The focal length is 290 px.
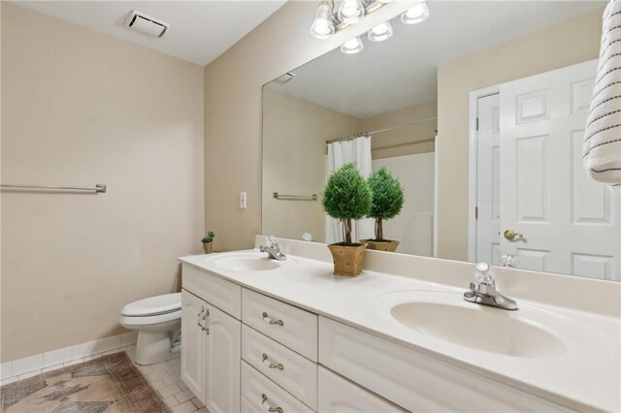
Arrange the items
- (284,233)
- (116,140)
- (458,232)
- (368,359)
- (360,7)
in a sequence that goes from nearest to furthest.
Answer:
(368,359)
(458,232)
(360,7)
(284,233)
(116,140)

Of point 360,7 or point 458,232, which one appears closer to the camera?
point 458,232

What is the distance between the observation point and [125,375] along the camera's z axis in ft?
5.89

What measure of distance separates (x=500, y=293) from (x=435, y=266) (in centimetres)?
23

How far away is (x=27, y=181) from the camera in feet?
5.93

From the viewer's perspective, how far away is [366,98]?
4.55 ft

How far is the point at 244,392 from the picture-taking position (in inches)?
44.4

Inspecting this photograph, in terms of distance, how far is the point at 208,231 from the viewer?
254cm

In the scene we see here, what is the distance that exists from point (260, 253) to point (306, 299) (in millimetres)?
935

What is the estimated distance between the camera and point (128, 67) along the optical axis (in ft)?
7.14

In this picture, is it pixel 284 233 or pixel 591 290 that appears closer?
pixel 591 290

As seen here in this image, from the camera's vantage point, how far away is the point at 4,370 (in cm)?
174

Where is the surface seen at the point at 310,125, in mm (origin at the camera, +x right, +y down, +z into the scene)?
(-3, -460, 1657)

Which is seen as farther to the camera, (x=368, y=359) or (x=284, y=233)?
(x=284, y=233)

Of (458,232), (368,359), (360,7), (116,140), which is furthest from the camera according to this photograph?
(116,140)

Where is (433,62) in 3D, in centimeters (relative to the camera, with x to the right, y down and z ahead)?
(49, -57, 116)

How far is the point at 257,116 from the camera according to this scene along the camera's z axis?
199 centimetres

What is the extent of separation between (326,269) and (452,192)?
629 mm

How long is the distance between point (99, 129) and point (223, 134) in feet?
2.76

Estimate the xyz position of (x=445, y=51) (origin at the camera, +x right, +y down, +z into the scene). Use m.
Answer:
(0.52, -0.59, 1.12)

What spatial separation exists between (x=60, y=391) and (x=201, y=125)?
203 cm

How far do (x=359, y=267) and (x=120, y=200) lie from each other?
6.14ft

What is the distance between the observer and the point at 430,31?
45.9 inches
